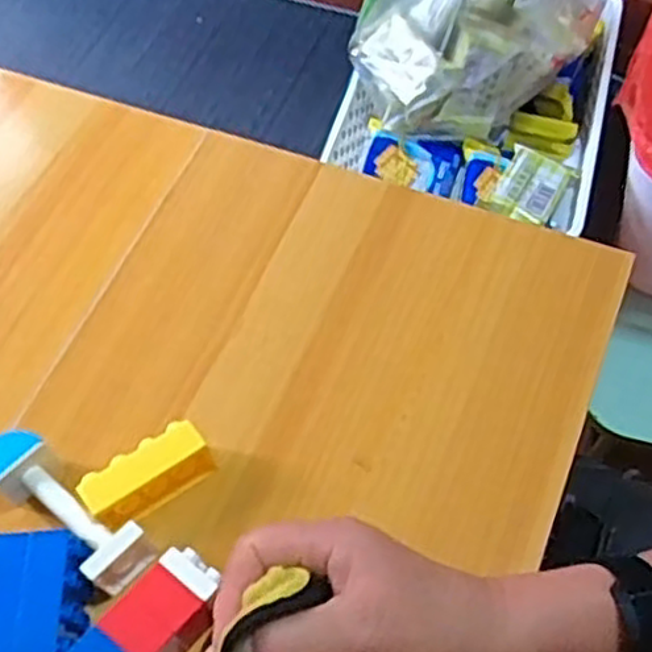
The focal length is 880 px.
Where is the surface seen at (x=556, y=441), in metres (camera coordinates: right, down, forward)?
(0.131, 0.066, 0.482)

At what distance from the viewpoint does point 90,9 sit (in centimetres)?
99.6

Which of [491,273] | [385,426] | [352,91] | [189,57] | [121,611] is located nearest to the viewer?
[121,611]

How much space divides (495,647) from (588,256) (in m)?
0.271

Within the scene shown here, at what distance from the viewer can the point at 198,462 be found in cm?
48.2

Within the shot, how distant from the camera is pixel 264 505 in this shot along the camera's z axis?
0.479 metres

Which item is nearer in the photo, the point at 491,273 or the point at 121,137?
the point at 491,273

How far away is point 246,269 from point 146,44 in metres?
0.489

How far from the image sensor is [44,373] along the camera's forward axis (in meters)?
0.535

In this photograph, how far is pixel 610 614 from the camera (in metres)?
0.376

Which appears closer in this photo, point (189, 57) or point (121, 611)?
point (121, 611)

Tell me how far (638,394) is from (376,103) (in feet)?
1.069

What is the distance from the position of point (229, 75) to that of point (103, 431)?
1.809 feet

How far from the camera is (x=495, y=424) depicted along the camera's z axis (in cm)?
49.0

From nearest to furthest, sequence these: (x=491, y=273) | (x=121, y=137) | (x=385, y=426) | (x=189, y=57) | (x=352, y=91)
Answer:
1. (x=385, y=426)
2. (x=491, y=273)
3. (x=121, y=137)
4. (x=352, y=91)
5. (x=189, y=57)

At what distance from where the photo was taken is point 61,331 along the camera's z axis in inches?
21.61

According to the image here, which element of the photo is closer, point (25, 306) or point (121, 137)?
point (25, 306)

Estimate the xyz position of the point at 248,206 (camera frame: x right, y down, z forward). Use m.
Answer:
(-0.046, -0.075, 0.589)

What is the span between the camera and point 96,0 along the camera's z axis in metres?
1.005

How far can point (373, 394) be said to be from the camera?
0.507m

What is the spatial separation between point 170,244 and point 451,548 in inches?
10.21

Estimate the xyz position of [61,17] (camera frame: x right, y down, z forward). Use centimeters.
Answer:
(-26.0, -30.9, 98.6)

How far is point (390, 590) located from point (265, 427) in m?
0.159
